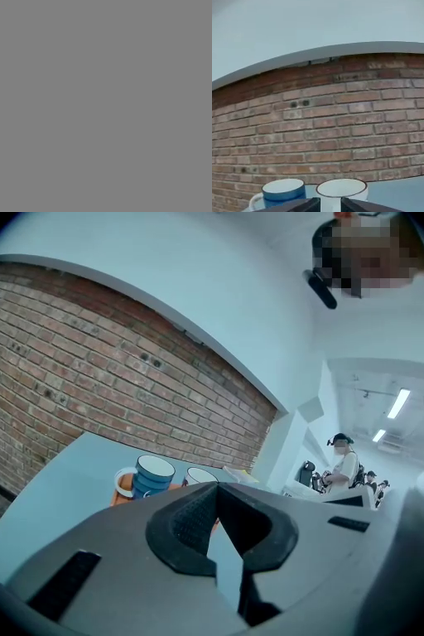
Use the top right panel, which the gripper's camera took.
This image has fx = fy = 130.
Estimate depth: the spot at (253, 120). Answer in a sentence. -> The spot at (253, 120) is at a depth of 0.754 m.
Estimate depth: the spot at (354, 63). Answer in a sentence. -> The spot at (354, 63) is at a depth of 0.697 m.
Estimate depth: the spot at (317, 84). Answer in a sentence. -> The spot at (317, 84) is at a depth of 0.713 m.
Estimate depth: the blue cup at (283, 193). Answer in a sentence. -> The blue cup at (283, 193) is at a depth of 0.160 m.
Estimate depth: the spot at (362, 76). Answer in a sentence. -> The spot at (362, 76) is at a depth of 0.670 m.
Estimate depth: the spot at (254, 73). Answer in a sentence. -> The spot at (254, 73) is at a depth of 0.771 m.
